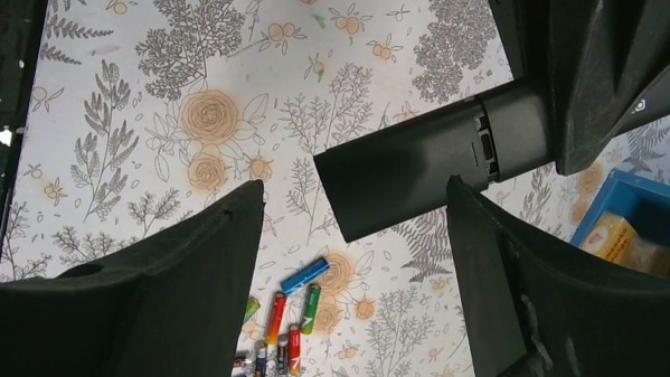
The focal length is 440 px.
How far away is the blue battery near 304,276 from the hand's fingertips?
24.2 cm
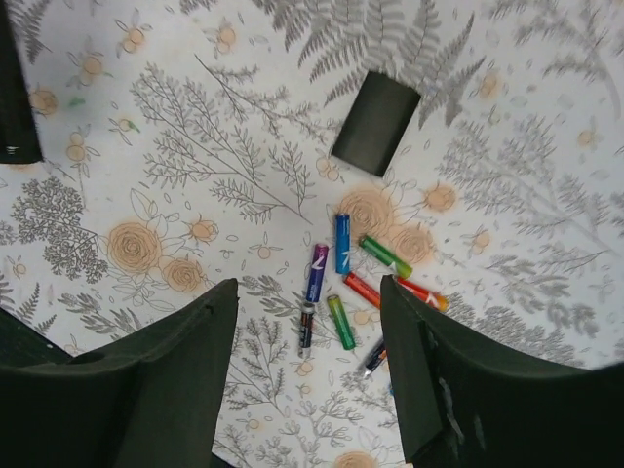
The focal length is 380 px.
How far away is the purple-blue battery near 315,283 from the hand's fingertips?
13.0 cm
